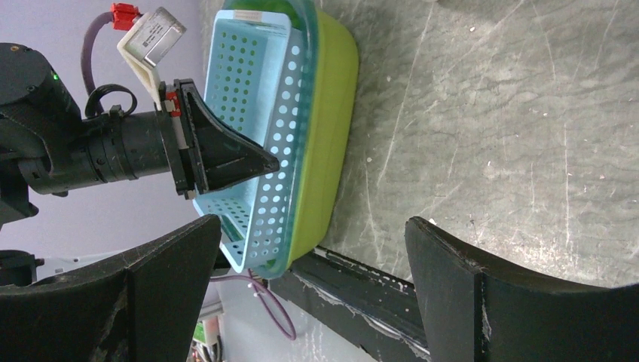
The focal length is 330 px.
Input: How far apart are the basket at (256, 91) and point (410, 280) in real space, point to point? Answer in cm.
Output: approx. 38.8 centimeters
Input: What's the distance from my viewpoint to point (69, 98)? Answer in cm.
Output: approx. 23.2 centimeters
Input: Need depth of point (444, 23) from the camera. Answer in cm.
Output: approx. 29.8 centimeters
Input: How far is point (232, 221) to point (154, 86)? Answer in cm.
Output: approx. 28.8 centimeters
